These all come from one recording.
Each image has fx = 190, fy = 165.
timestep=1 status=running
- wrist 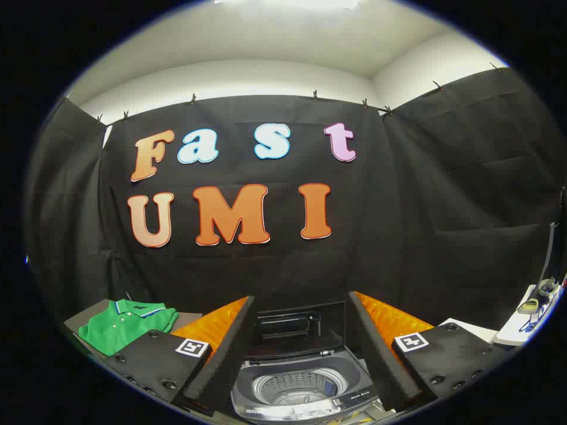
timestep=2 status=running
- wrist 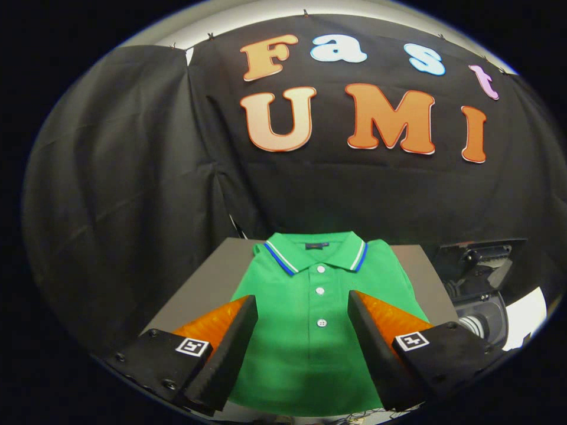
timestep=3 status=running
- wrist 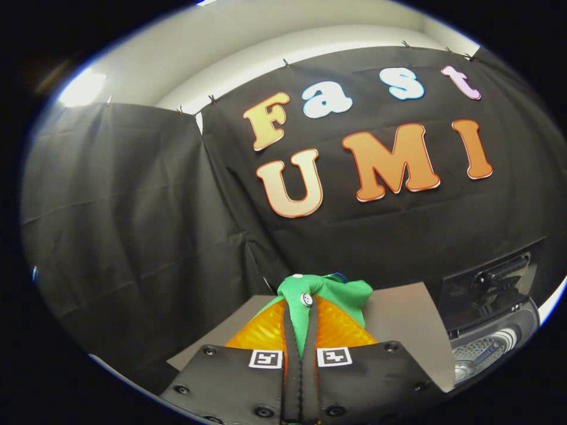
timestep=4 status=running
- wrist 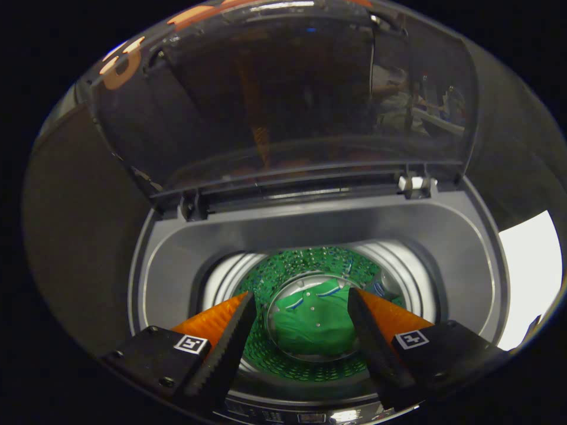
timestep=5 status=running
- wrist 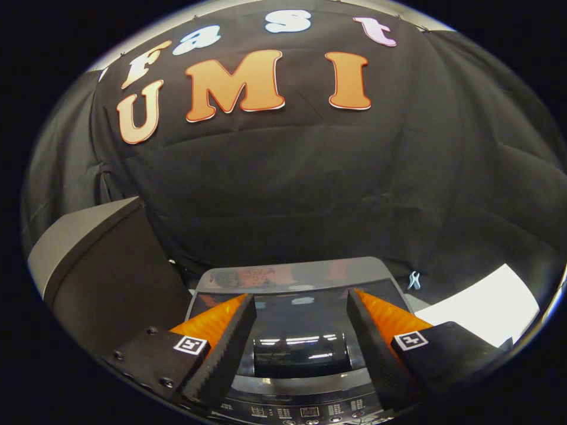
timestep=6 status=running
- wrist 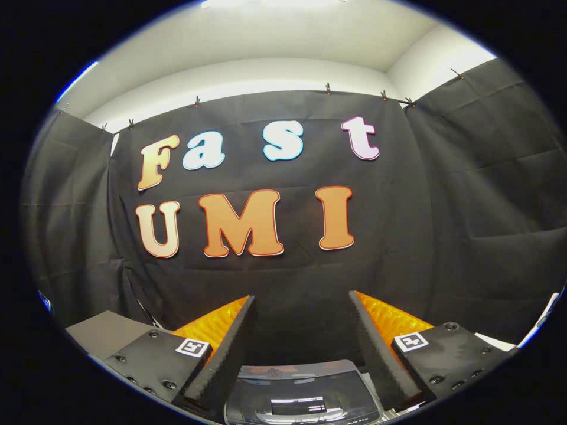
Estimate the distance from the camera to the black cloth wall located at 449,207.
The depth at the black cloth wall located at 449,207 is 71.8 cm.
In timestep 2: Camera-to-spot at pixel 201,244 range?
Along the camera's viewing axis, the spot at pixel 201,244 is 93.2 cm out.
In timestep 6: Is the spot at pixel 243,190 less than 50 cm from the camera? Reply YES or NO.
NO
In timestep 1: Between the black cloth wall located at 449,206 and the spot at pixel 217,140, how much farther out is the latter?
The camera's distance to the spot at pixel 217,140 is greater than its distance to the black cloth wall located at 449,206 by 24.2 cm.
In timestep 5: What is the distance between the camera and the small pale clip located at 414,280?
The range from the camera to the small pale clip located at 414,280 is 99.3 cm.
